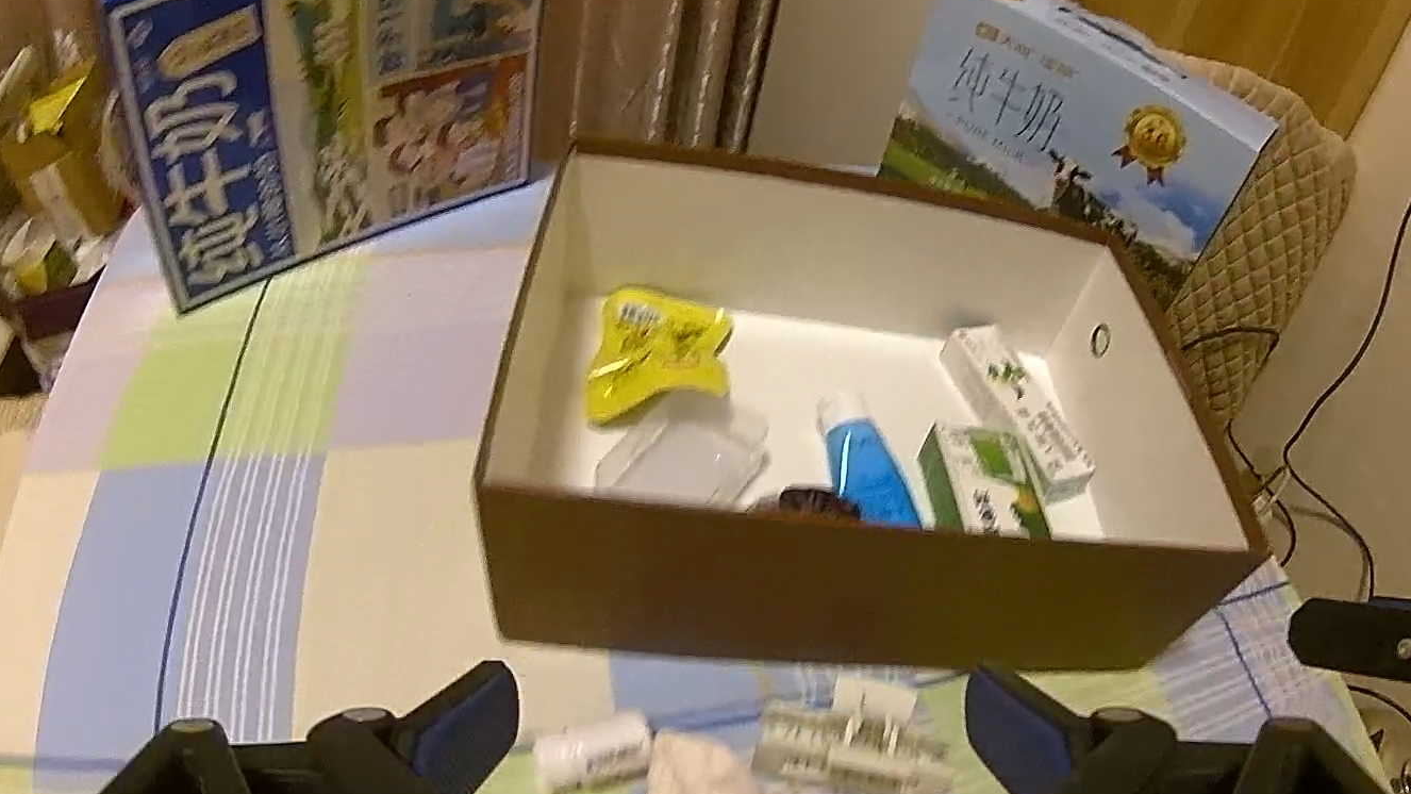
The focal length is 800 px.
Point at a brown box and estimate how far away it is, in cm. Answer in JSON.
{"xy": [818, 594], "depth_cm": 31.0}
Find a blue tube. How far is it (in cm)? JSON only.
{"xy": [866, 461], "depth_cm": 42.6}
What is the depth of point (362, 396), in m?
0.414
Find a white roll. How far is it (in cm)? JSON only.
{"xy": [595, 754], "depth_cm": 30.3}
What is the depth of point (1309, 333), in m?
0.838
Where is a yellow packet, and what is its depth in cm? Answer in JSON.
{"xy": [659, 354], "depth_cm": 43.9}
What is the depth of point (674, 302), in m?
0.488
